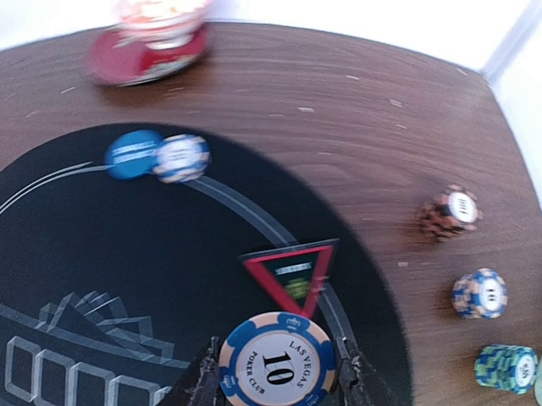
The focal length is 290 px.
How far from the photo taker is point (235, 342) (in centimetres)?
8.6

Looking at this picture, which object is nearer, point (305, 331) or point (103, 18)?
point (305, 331)

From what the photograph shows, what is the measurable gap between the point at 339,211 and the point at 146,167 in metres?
0.17

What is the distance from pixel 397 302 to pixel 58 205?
0.30 meters

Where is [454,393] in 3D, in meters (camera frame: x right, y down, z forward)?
(0.153, 0.165, 0.173)

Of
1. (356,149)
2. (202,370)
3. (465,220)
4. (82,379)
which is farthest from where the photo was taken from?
(356,149)

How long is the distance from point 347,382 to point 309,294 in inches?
4.91

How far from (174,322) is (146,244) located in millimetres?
63

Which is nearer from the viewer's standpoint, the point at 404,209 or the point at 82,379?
the point at 82,379

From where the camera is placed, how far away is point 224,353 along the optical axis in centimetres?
8.4

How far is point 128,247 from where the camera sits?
19.9 centimetres

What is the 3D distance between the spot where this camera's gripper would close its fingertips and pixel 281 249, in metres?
0.12

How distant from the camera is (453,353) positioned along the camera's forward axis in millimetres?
189

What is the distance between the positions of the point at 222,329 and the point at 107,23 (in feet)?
1.45

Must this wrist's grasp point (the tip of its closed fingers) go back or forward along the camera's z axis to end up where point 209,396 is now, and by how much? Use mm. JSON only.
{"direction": "back", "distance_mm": 21}

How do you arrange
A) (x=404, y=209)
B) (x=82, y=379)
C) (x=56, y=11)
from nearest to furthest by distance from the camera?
(x=82, y=379) → (x=404, y=209) → (x=56, y=11)

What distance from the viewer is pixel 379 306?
0.20m

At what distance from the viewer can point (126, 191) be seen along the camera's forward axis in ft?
0.71

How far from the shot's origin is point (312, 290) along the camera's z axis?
199mm

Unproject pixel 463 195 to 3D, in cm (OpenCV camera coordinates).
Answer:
(15.9, -0.4, 20.6)

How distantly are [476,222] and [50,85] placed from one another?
0.52 m

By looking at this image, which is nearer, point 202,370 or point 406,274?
point 202,370

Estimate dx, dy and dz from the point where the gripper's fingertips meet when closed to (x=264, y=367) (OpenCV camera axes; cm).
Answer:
(-0.5, 0.1, -0.8)

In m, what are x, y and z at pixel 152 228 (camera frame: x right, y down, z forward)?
(-0.094, 0.021, 0.207)

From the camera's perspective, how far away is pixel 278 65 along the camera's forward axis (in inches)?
11.90

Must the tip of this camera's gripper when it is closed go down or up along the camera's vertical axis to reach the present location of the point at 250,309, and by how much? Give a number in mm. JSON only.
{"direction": "down", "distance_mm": 21}

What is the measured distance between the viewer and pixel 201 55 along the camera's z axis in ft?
0.98
